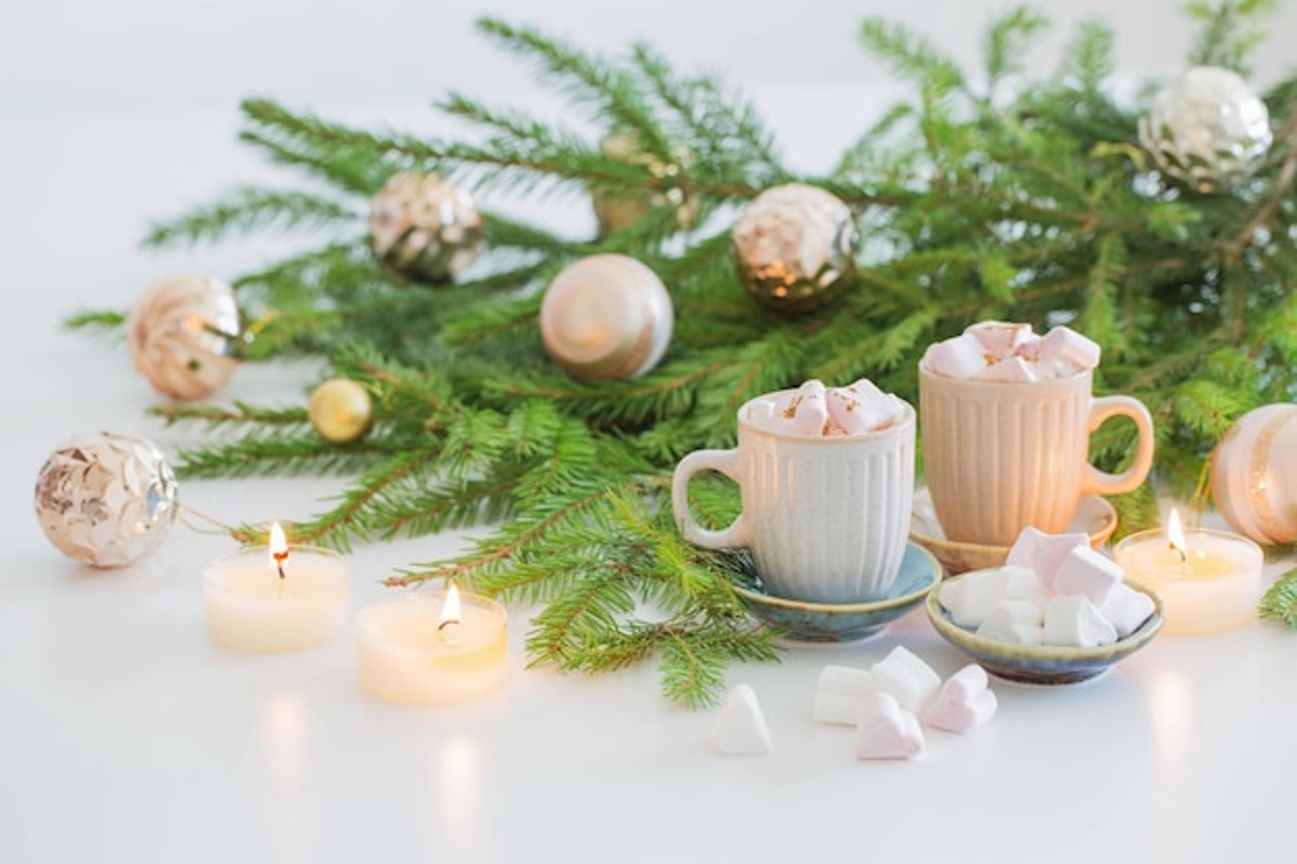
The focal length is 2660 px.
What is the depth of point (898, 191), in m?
1.411
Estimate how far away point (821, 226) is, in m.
1.324
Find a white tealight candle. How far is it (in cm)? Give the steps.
Pixel: (1196, 574)
Opposite edges: (1117, 543), (1258, 601)
Apparent size = sqrt((1258 - 1117)**2 + (601 - 543)**2) = 152 px
Actual size ~ 6.1 cm
Distance from the camera = focal length * actual size / apparent size = 2660 * 6.1 / 152 = 106.7 cm
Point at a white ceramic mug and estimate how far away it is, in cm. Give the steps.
Pixel: (813, 506)
Opposite edges: (672, 483), (908, 523)
Apparent size = sqrt((908 - 672)**2 + (523 - 483)**2) = 239 px
Actual size ~ 9.3 cm
Distance from the camera = focal length * actual size / apparent size = 2660 * 9.3 / 239 = 103.5 cm
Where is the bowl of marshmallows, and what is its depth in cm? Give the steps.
Pixel: (1047, 612)
Opposite edges: (929, 612), (1161, 612)
Apparent size = 1161 - 929 = 232 px
Actual size ~ 8.7 cm
Distance from the camera = focal length * actual size / apparent size = 2660 * 8.7 / 232 = 99.7 cm
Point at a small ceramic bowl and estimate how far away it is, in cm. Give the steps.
Pixel: (1043, 653)
Opposite edges: (933, 626), (1142, 647)
Apparent size = sqrt((1142 - 933)**2 + (647 - 626)**2) = 210 px
Actual size ~ 7.8 cm
Distance from the camera = focal length * actual size / apparent size = 2660 * 7.8 / 210 = 98.8 cm
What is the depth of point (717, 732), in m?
0.968
